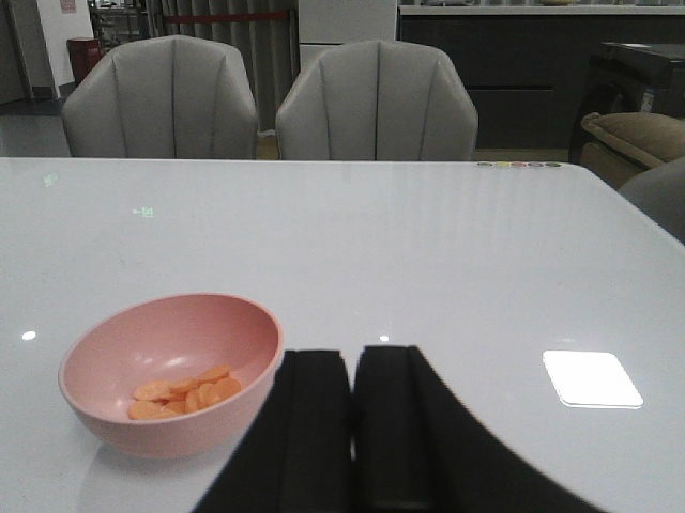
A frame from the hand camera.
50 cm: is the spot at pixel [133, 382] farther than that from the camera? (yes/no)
No
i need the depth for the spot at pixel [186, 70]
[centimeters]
135.3 cm
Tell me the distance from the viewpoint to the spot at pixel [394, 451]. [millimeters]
84 mm
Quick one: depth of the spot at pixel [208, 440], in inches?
11.9 in
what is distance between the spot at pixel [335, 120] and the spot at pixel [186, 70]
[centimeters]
40.6 cm
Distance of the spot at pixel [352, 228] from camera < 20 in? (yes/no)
No
